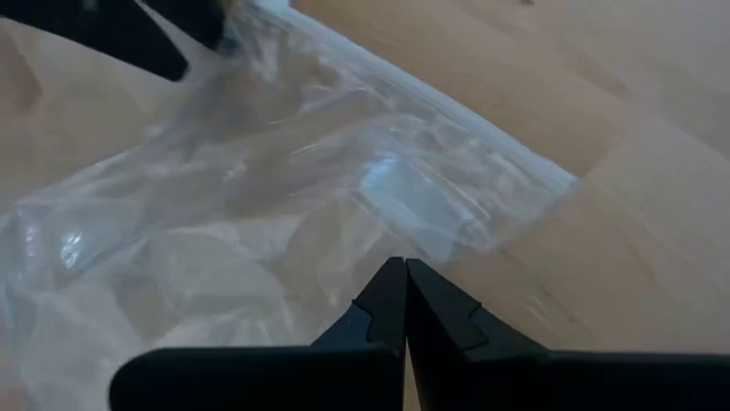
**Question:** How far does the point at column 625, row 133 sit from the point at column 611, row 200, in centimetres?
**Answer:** 2.3

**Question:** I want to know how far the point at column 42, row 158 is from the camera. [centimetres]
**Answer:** 21.4

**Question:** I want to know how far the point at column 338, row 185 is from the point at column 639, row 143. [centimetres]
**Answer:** 10.2

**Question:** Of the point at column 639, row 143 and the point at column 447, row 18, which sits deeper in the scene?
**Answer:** point at column 447, row 18

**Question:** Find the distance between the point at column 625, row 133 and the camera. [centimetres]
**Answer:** 11.6

